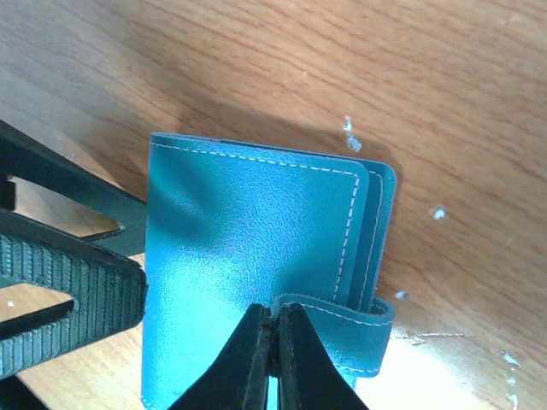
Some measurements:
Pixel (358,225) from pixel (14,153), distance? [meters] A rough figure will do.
0.12 m

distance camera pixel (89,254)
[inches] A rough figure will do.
3 in

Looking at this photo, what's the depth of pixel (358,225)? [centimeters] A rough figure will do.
9 cm

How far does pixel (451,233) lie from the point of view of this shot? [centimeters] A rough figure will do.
9 cm

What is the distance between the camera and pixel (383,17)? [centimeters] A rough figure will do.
9 cm

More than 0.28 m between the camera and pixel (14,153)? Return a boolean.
false

